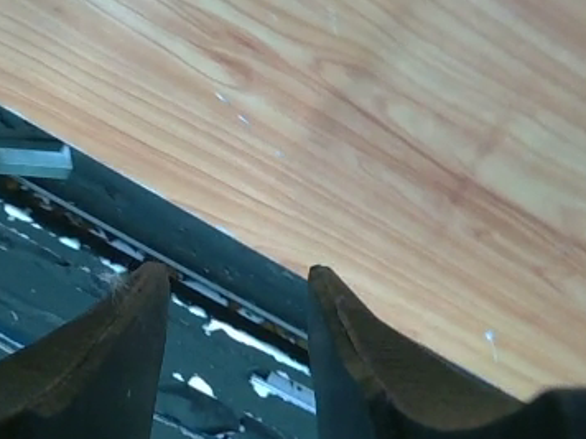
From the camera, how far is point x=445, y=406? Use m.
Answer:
Approximately 0.07 metres
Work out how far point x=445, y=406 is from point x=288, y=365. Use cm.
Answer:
Approximately 21 centimetres
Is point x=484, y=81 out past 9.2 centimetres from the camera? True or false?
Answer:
True
